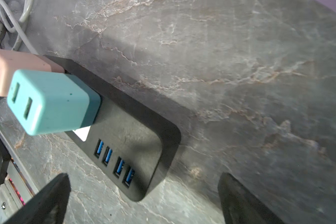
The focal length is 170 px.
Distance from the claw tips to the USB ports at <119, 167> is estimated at 3 cm.
